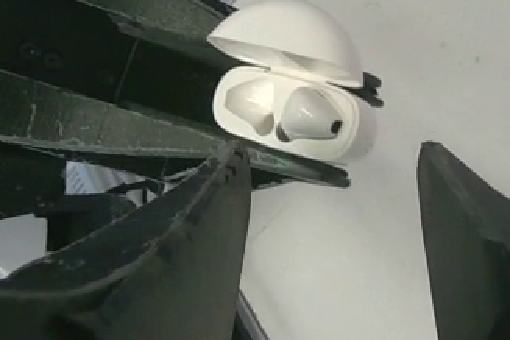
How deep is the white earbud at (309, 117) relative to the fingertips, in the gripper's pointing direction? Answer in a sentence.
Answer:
The approach-axis offset between the TCP and the white earbud at (309, 117) is 1.4 cm.
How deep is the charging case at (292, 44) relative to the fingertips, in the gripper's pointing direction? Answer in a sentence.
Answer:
The approach-axis offset between the TCP and the charging case at (292, 44) is 2.7 cm.
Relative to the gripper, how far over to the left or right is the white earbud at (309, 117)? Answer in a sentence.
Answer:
Seen from the wrist camera, the white earbud at (309, 117) is offset from the fingertips by 0.7 cm left.
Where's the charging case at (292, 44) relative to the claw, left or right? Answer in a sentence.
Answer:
With the gripper as reference, the charging case at (292, 44) sits to the left.
